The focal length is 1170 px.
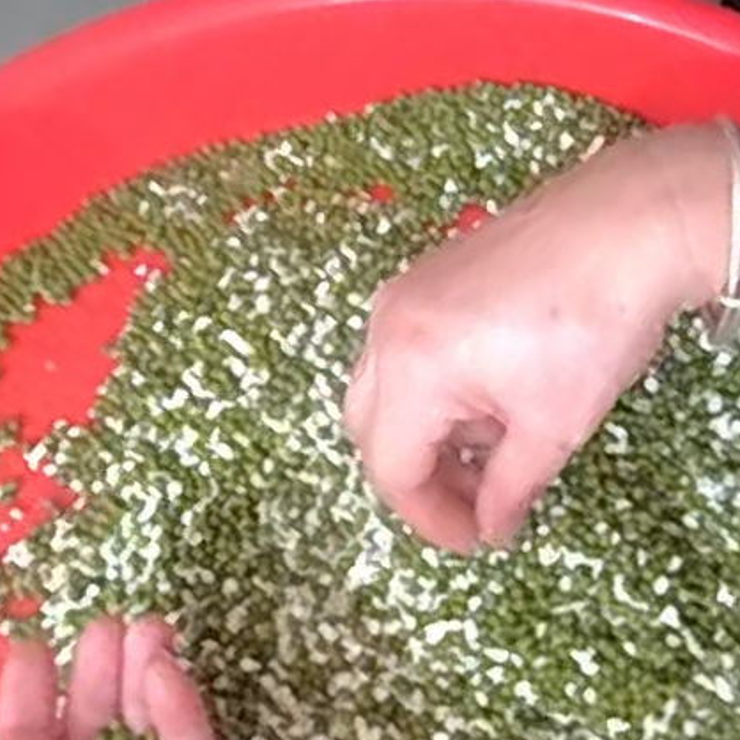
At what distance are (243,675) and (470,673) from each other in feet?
0.244

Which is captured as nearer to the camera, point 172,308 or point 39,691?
point 39,691

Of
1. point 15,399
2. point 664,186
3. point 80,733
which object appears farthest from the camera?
point 15,399

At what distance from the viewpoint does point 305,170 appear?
487mm

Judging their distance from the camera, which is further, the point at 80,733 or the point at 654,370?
the point at 654,370

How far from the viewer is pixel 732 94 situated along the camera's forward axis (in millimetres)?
433

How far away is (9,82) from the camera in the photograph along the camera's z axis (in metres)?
0.449

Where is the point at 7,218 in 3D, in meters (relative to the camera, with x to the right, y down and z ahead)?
(-0.147, -0.062, 0.480)

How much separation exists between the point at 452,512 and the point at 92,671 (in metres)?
0.114

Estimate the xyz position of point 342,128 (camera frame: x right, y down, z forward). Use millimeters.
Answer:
(-12, -103, 492)

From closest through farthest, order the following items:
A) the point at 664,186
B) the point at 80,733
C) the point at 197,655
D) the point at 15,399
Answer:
the point at 664,186, the point at 80,733, the point at 197,655, the point at 15,399

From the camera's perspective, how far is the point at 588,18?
0.437 m

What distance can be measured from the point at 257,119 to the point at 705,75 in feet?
0.612

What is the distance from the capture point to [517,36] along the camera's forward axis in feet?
1.482

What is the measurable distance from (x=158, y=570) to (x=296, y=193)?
0.162m

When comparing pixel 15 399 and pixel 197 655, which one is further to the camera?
pixel 15 399

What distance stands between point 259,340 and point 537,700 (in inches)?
6.27

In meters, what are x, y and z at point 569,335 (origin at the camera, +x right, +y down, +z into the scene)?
(0.054, -0.009, 0.316)

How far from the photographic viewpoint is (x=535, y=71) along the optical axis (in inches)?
18.25

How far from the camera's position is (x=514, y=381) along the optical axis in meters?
0.325

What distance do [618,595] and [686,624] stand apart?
23mm

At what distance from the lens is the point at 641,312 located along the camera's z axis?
0.315m

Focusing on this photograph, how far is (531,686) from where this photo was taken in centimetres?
38.7
